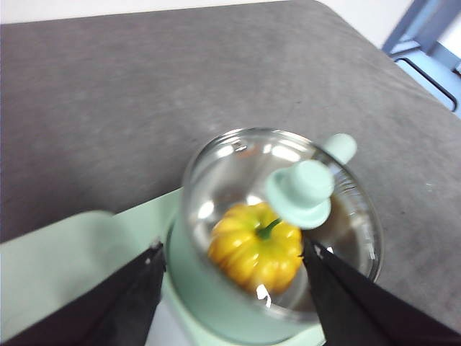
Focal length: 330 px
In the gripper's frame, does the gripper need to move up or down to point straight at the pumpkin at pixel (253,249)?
To aim directly at the pumpkin at pixel (253,249), the end effector must shift, in its own frame, down.
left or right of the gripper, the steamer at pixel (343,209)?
Right, no doubt.
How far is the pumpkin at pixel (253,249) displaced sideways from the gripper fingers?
Close to 0.5 in to the right.
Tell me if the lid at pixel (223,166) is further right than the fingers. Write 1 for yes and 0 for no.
0
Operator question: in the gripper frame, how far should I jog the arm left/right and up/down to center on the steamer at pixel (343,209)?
Move the gripper 3.6 in to the right and 2.3 in down.
